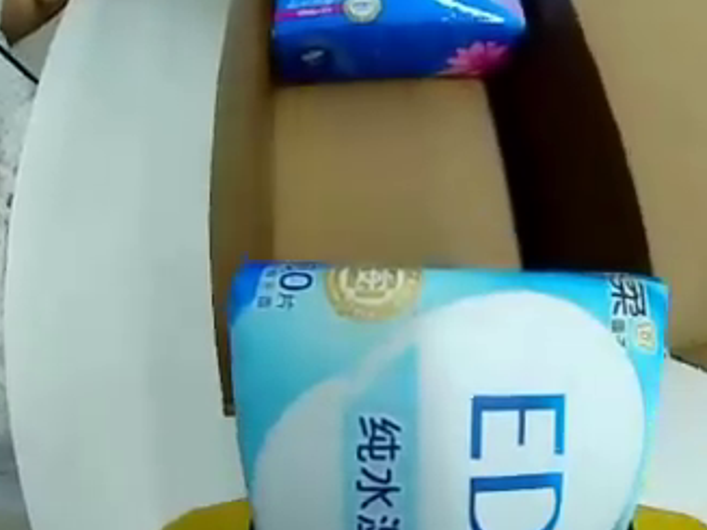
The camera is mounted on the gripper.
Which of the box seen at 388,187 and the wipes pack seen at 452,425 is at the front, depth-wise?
It's the wipes pack.

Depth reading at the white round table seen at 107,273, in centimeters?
25.0 cm or so.

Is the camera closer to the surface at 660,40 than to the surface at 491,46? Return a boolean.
True

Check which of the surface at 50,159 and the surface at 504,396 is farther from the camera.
The surface at 50,159 lies farther out.

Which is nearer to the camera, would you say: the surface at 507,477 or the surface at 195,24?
The surface at 507,477 sits closer.

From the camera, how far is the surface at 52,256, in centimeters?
Roughly 25.7 cm.

